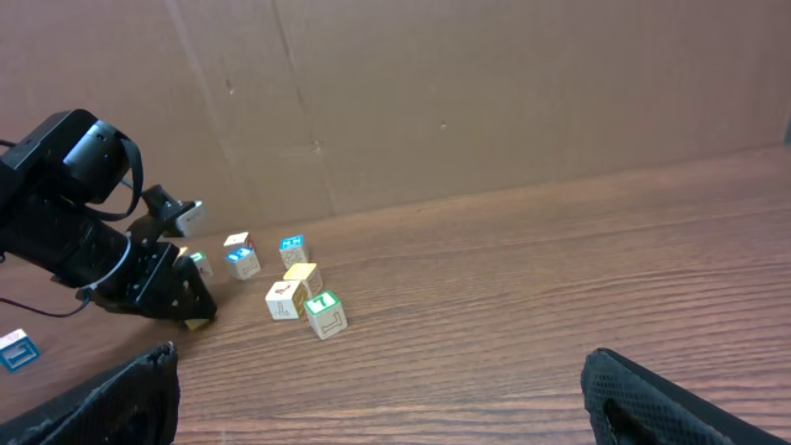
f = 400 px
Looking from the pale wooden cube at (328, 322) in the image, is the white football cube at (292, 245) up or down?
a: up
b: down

a: up

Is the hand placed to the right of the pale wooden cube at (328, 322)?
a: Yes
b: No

a: Yes

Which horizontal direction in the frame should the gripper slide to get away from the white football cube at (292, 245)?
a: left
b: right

b: right

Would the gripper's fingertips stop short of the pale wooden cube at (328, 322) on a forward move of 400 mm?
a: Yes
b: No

b: No

